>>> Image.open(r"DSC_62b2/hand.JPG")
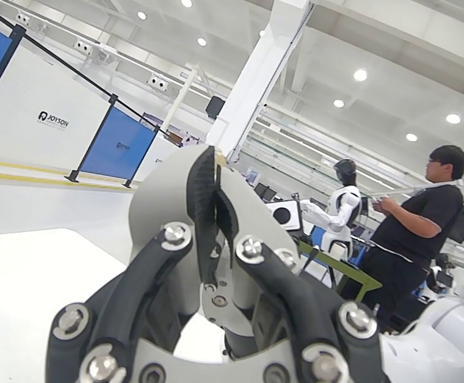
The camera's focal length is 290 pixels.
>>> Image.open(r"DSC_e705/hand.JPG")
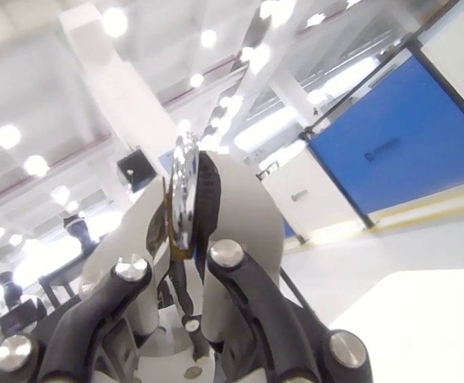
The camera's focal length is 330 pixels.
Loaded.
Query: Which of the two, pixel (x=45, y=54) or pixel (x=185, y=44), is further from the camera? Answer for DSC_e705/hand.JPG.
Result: Pixel (x=185, y=44).
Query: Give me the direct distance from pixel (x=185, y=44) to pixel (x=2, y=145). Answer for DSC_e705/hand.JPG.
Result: 3.21 m.
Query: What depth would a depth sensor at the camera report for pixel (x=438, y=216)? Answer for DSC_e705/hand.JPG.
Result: 2.46 m.
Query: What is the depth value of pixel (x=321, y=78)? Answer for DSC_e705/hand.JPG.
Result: 6.67 m.
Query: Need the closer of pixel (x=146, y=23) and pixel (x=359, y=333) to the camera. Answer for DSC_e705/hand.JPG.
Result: Pixel (x=359, y=333).
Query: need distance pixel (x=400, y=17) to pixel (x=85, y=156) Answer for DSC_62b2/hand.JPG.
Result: 5.66 m.
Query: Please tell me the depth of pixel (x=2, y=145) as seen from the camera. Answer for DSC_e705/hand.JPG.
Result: 4.45 m.
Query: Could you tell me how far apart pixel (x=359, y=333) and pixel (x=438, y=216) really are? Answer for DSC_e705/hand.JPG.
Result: 2.26 m.
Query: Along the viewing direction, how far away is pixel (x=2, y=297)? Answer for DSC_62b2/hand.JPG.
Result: 0.39 m.
